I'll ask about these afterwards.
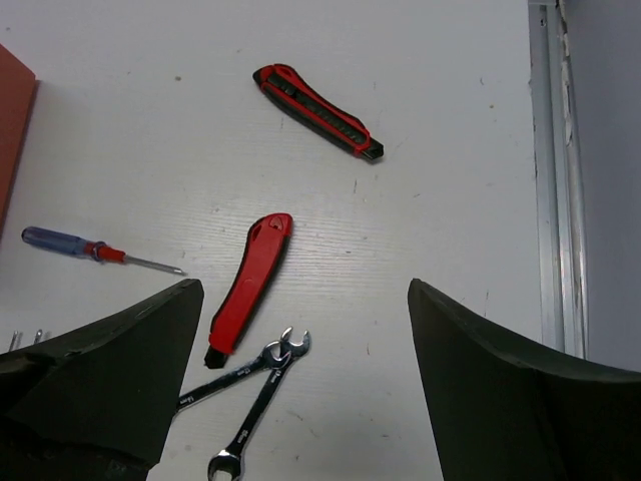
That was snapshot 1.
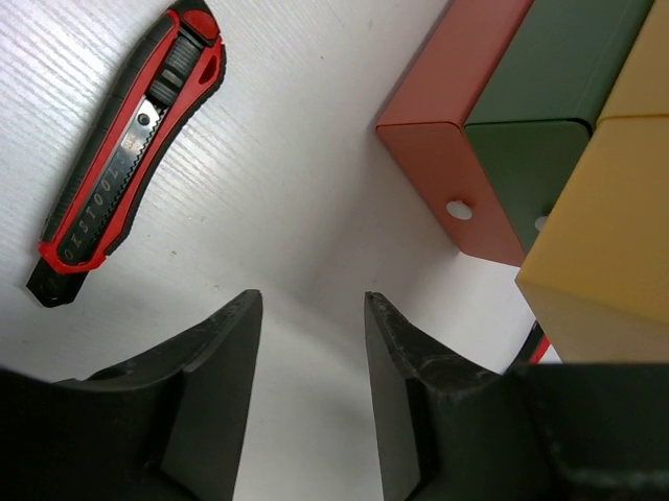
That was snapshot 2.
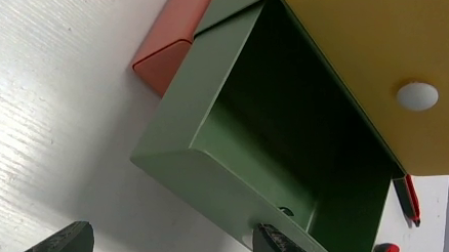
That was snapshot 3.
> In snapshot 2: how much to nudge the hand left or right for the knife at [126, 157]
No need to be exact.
0.09m left
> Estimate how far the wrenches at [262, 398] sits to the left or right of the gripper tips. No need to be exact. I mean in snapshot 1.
0.05m left
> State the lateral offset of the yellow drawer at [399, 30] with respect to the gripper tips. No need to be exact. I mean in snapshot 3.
0.12m right
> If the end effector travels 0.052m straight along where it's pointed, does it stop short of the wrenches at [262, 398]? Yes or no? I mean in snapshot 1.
no
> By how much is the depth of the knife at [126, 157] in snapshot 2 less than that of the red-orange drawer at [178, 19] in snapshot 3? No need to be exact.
0.10m
